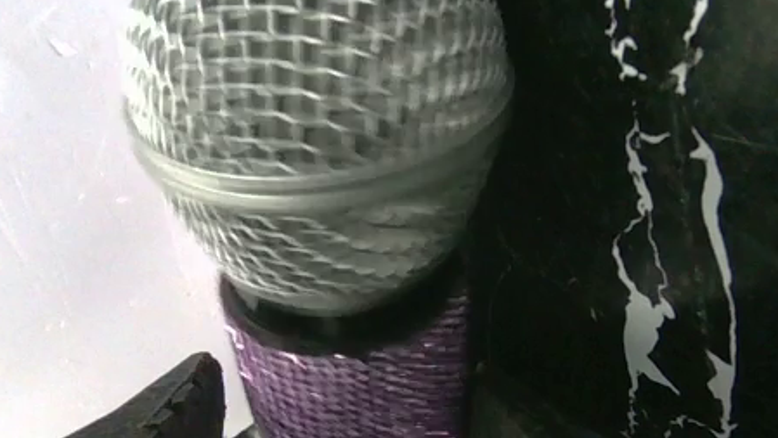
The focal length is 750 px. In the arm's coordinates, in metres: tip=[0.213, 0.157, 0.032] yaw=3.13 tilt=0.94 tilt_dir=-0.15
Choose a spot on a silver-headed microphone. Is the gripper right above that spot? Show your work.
Silver-headed microphone: pixel (321, 71)
Spot straight below the gripper: (429, 322)
Offset right in the picture ≈ 0.016 m (measured parallel to the ground, though from here the point appears left of the landing spot)
Offset up in the picture ≈ 0.076 m
Picture right, in the arm's axes = (cos(yaw), sin(yaw)) = (cos(3.13), sin(3.13)) = (-1.000, 0.012)
Picture up, in the arm's axes = (-sin(yaw), cos(yaw)) = (-0.012, -1.000)
Move = offset right × picture right + offset up × picture up = 0.016 × (-1.000, 0.012) + 0.076 × (-0.012, -1.000) = (-0.017, -0.076) m
Target = tip + move = (0.213, 0.157) + (-0.017, -0.076) = (0.196, 0.081) m
Length of the move = √((-0.017)² + (-0.076)²) = 0.078 m
Lined up (within 0.02 m)? 0.078 ≥ 0.02, so no
